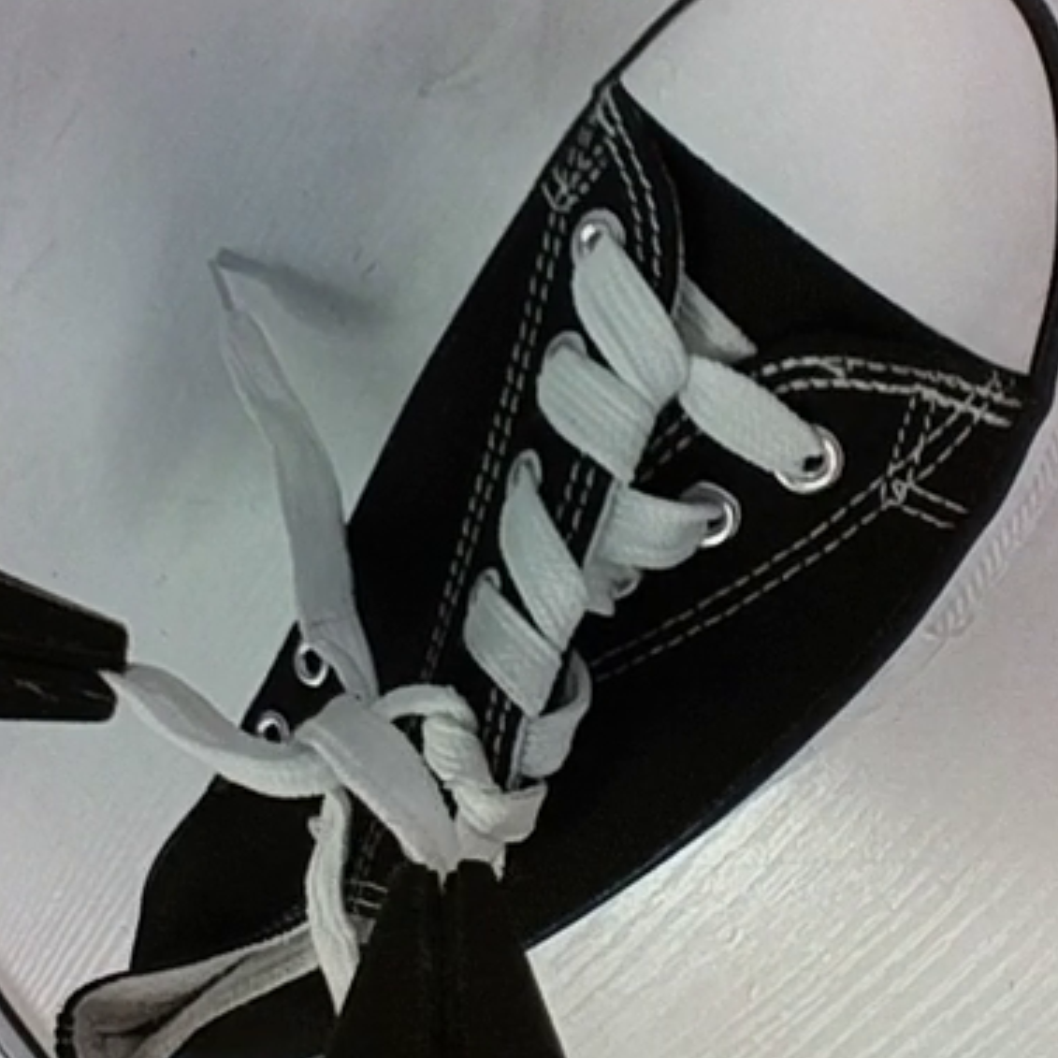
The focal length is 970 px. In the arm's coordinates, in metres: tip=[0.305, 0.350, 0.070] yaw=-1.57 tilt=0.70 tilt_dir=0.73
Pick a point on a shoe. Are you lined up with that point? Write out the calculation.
Shoe: pixel (745, 408)
Where the gripper would land if lowered straight down: (623, 762)
Gap right in the image ~ 0.020 m
Gap up in the image ~ 0.052 m
Image right, in the arm's axes = (cos(yaw), sin(yaw)) = (cos(-1.57), sin(-1.57)) = (0.001, -1.000)
Image up, in the arm's axes = (-sin(yaw), cos(yaw)) = (1.000, 0.001)
Move = gap right * image right + gap up * image up = 0.020 * (0.001, -1.000) + 0.052 * (1.000, 0.001) = (0.052, -0.020) m
Target = tip + move = (0.305, 0.350) + (0.052, -0.020) = (0.357, 0.330) m
Distance to move = sqrt(0.052**2 + (-0.020)**2) = 0.056 m
Lined up (within 0.02 m)? 0.056 >= 0.02, so no
